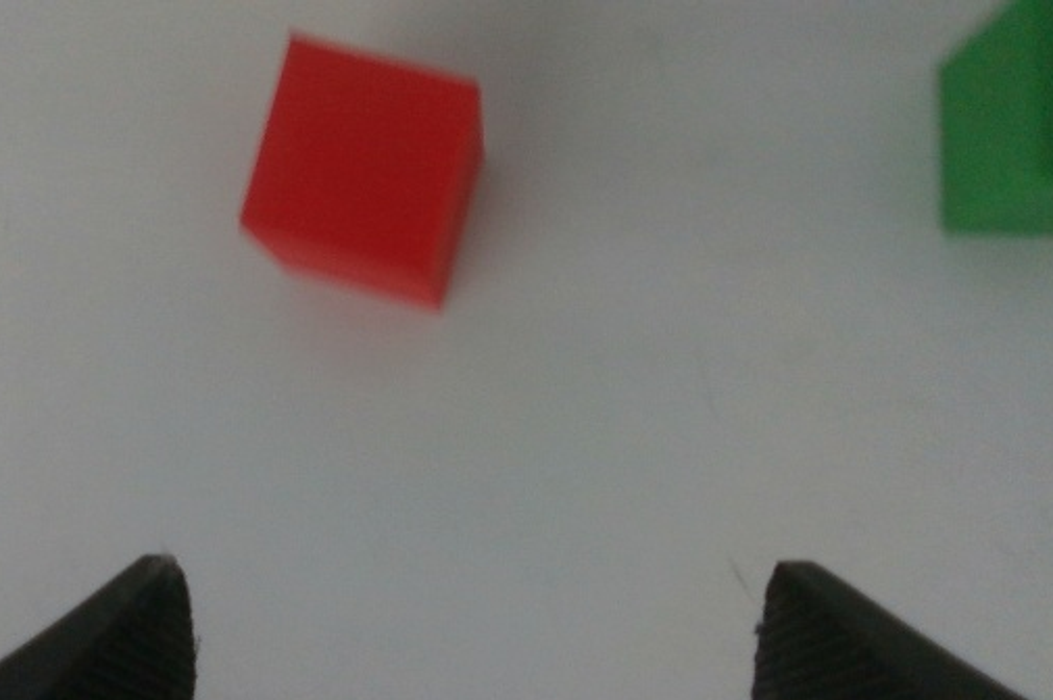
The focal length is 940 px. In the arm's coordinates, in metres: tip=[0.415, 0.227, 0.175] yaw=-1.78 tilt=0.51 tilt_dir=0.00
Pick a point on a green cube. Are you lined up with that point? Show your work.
Green cube: at (1018, 71)
Spot straight below the gripper: (508, 559)
Gap right in the image: about 0.124 m
Gap up in the image: about 0.119 m
Image right, in the arm's axes = (cos(yaw), sin(yaw)) = (cos(-1.78), sin(-1.78)) = (-0.208, -0.978)
Image up, in the arm's axes = (-sin(yaw), cos(yaw)) = (0.978, -0.208)
Move = gap right * image right + gap up * image up = 0.124 * (-0.208, -0.978) + 0.119 * (0.978, -0.208) = (0.091, -0.146) m
New position = tip + move = (0.415, 0.227) + (0.091, -0.146) = (0.506, 0.081) m
Length of the move = sqrt(0.091^2 + (-0.146)^2) = 0.172 m
Lined up (within 0.02 m)? 0.172 >= 0.02, so no
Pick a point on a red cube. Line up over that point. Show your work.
Red cube: at (370, 157)
Spot straight below the gripper: (508, 559)
Gap right in the image: about -0.031 m
Gap up in the image: about 0.098 m
Image right, in the arm's axes = (cos(yaw), sin(yaw)) = (cos(-1.78), sin(-1.78)) = (-0.208, -0.978)
Image up, in the arm's axes = (-sin(yaw), cos(yaw)) = (0.978, -0.208)
Move = gap right * image right + gap up * image up = -0.031 * (-0.208, -0.978) + 0.098 * (0.978, -0.208) = (0.102, 0.010) m
New position = tip + move = (0.415, 0.227) + (0.102, 0.010) = (0.517, 0.237) m
Length of the move = sqrt(0.102^2 + 0.010^2) = 0.102 m
Lined up already (within 0.02 m)? 0.102 >= 0.02, so no
